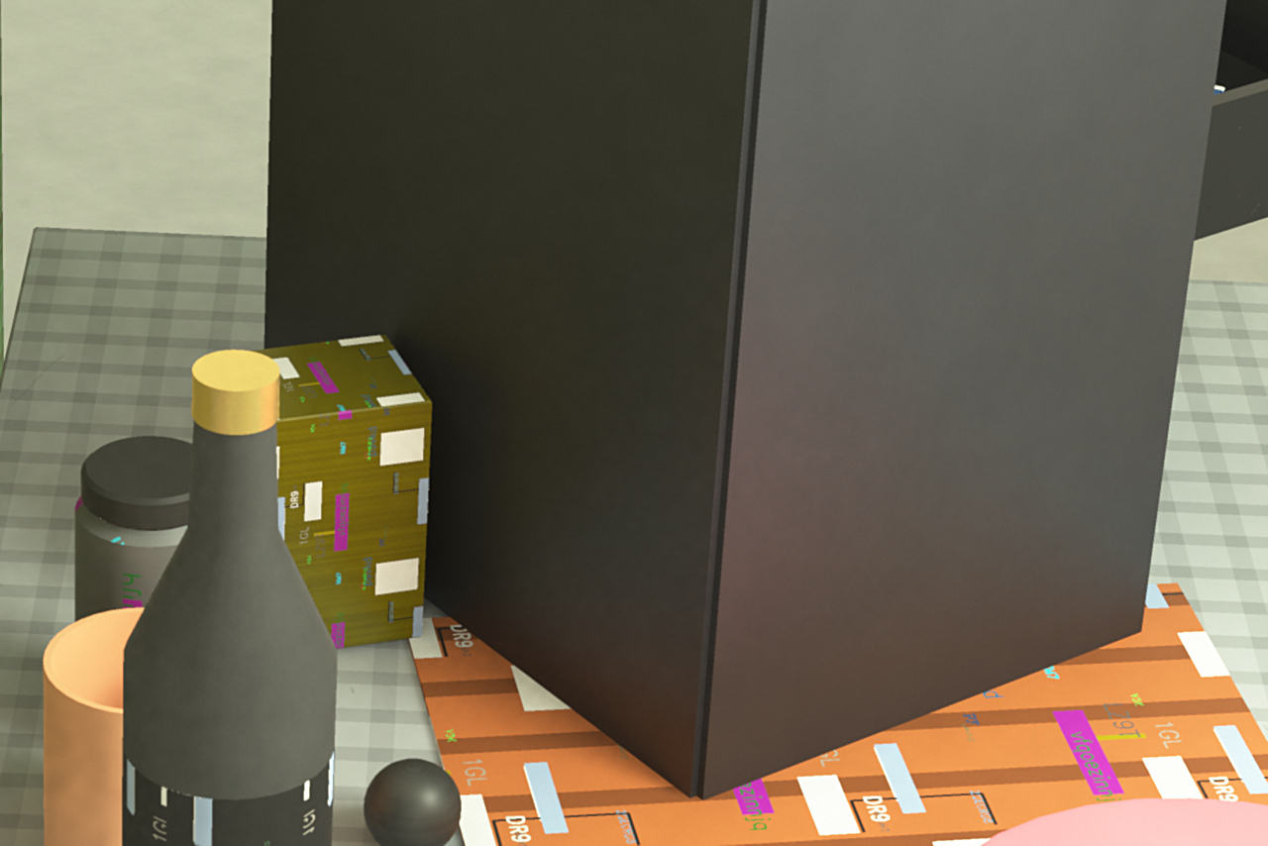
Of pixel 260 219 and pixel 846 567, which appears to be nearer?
pixel 846 567

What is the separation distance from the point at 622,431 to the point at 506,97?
14.5 cm

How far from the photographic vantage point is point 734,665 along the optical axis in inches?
72.07

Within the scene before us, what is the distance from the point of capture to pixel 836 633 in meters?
1.86

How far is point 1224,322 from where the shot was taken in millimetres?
2274

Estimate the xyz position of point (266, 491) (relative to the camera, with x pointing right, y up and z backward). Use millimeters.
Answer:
(-127, -24, -1543)

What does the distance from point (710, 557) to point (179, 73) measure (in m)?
2.33

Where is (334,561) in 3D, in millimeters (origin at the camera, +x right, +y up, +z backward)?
(-129, -59, -1918)

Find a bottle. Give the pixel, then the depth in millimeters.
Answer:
(230, 649), 1550 millimeters

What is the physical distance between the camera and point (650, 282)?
178.3 centimetres

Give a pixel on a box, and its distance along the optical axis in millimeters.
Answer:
(355,484), 1903 millimeters

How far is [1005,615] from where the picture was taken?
1929 mm

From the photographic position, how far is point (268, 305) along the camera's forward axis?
202.7 centimetres

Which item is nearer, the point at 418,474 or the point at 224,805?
the point at 224,805

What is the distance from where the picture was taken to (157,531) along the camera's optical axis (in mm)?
1806

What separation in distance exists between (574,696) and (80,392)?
356 mm

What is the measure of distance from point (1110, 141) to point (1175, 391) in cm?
38.4

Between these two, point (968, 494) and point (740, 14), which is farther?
point (968, 494)

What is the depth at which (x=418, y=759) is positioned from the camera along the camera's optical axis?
5.919 feet
